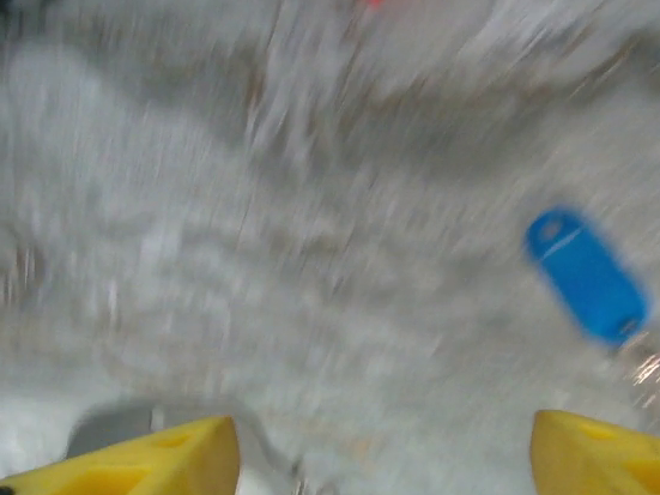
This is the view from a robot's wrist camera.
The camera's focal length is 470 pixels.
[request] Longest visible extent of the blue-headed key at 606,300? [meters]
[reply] It measures roughly 0.049 m.
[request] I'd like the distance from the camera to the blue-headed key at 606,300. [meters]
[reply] Depth: 0.153 m.
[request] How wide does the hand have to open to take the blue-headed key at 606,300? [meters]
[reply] Something like 0.022 m.
